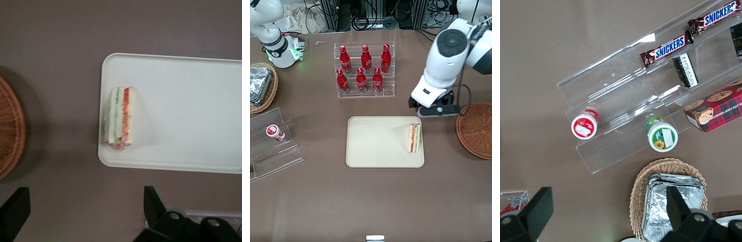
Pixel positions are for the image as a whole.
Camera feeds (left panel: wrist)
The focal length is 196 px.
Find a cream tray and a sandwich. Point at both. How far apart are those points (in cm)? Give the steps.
Cream tray: pixel (197, 110), depth ≈ 46.2 cm
Sandwich: pixel (120, 117), depth ≈ 42.7 cm
Offset across the image ≈ 18.4 cm
Depth offset = 46.2 - 42.7 = 3.5 cm
Distance = √(offset across the image² + depth offset²) = √(18.4² + 3.5²) = 18.7 cm
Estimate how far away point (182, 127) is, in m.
0.470
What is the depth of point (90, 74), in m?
0.457
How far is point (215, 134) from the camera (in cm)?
47.1
